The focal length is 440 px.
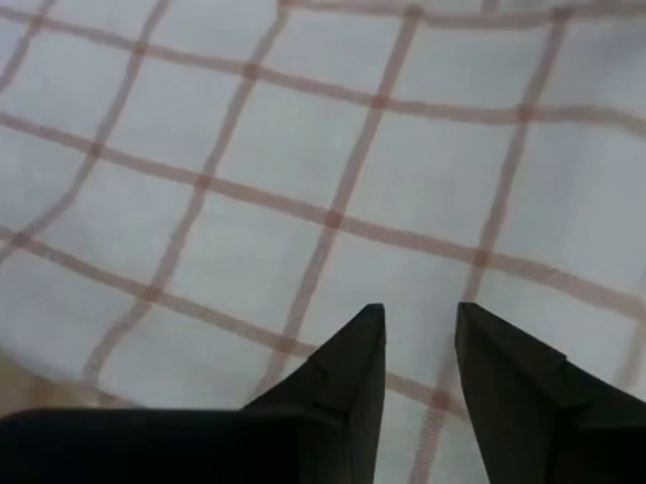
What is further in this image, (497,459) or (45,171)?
(45,171)

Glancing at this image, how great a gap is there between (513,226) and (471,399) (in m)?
0.107

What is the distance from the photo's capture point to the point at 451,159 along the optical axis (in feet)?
0.613

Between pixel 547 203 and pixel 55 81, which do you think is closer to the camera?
pixel 547 203

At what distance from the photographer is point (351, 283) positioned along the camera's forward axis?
185mm

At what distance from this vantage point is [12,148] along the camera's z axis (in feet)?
0.823

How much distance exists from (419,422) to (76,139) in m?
0.221

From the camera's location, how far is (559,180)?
172 mm

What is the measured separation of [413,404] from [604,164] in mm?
125

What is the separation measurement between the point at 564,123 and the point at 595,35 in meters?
0.045

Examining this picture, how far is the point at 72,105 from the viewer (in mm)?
248

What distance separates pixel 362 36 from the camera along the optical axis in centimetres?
21.3

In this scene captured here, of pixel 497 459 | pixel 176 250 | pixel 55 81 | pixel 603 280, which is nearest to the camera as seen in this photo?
pixel 497 459

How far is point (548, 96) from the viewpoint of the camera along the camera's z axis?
182 mm

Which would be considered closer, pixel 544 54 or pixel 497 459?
pixel 497 459

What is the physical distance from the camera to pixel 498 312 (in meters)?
0.166

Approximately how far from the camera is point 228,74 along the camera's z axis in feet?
0.746

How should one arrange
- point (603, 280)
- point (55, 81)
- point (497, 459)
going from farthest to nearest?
point (55, 81), point (603, 280), point (497, 459)

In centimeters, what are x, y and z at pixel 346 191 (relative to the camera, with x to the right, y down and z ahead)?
(1.1, -2.3, 19.6)

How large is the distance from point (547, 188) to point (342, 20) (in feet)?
0.424

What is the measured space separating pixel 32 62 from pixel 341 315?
230 millimetres

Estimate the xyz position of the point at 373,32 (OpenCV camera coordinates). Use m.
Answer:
(0.025, -0.102, 0.211)

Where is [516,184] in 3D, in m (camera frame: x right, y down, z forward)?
(0.082, -0.024, 0.177)
